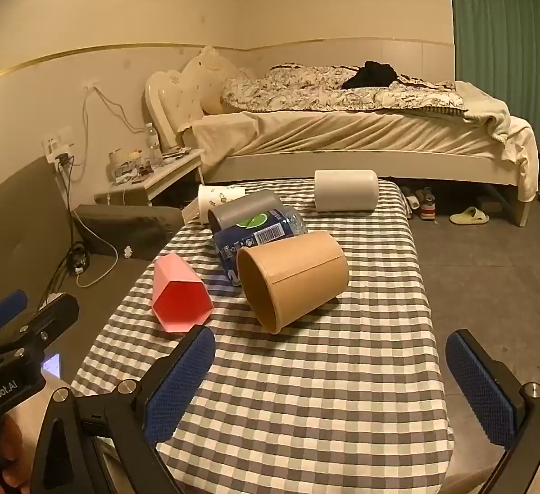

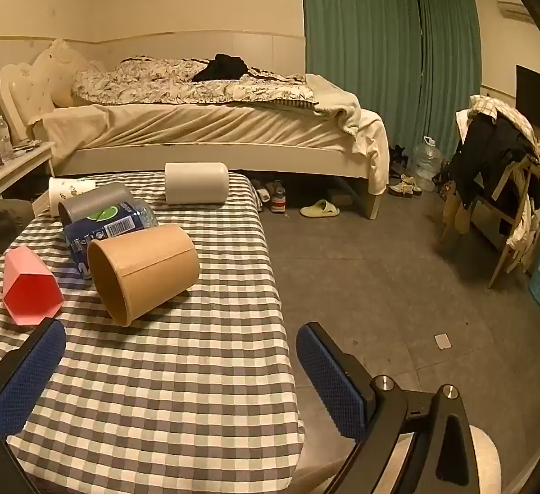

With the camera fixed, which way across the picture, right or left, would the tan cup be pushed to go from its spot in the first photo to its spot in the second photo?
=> left
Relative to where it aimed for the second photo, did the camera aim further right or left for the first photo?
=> left
